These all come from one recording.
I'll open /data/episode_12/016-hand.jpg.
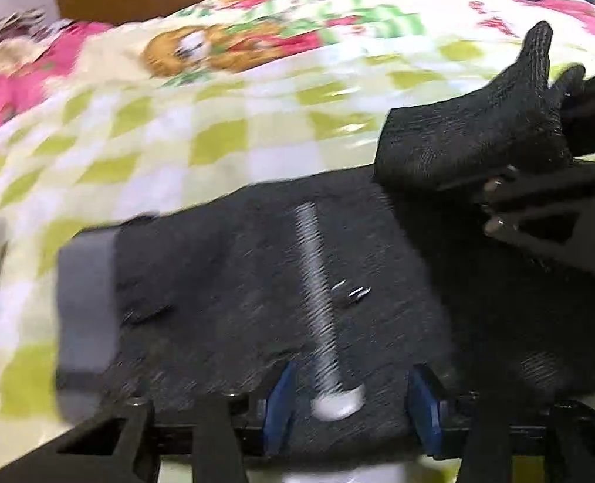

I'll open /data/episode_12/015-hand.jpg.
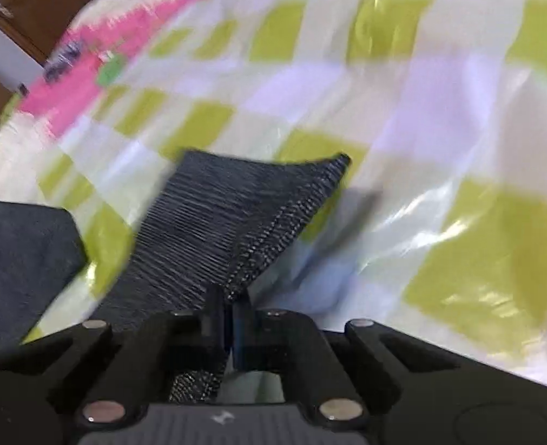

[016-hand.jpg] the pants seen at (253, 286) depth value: 0.220 m
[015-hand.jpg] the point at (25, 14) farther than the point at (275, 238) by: 1.897 m
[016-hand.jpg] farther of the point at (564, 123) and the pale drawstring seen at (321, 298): the pale drawstring seen at (321, 298)
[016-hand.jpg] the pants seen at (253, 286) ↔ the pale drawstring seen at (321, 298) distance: 0.036 m
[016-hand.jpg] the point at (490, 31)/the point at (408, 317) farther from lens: the point at (490, 31)
